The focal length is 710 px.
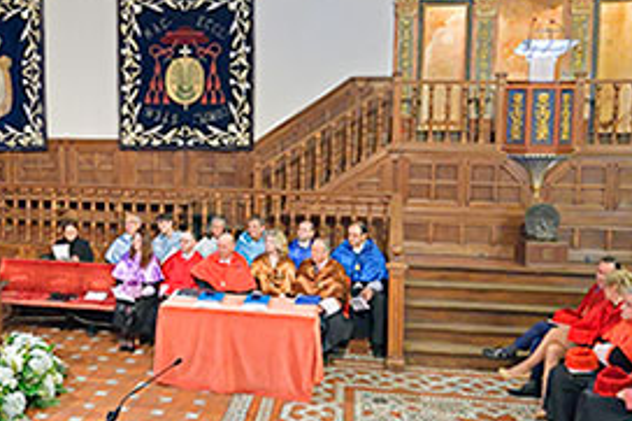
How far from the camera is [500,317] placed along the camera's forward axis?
7718 mm

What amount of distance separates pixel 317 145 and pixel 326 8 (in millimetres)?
2255

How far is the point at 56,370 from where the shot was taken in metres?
5.96

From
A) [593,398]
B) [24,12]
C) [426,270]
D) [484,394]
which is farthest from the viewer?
[24,12]

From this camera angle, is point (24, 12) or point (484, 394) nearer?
point (484, 394)

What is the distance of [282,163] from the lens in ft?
31.4

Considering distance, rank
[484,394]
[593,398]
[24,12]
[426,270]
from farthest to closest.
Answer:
[24,12] > [426,270] > [484,394] > [593,398]

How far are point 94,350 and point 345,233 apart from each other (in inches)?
124

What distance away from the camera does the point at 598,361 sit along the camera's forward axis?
19.3ft

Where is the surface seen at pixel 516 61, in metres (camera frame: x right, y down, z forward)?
(2.67, -2.07, 10.22)

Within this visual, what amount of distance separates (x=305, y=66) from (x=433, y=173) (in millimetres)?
2529

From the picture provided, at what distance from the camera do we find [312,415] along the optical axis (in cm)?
594

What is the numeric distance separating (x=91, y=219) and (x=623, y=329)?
6201 mm

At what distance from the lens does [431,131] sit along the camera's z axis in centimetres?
923

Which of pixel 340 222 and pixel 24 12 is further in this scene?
pixel 24 12

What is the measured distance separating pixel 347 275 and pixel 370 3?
14.3 ft

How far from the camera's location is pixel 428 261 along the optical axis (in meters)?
8.45

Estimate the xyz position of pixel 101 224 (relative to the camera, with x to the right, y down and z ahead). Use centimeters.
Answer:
(-286, 18, 905)

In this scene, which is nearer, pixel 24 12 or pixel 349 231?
pixel 349 231

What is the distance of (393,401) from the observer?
20.8 ft

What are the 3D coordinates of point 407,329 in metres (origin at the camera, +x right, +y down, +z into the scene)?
(0.88, 1.19, 7.62)

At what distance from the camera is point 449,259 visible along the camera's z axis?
8.61 metres

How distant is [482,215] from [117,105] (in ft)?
17.5
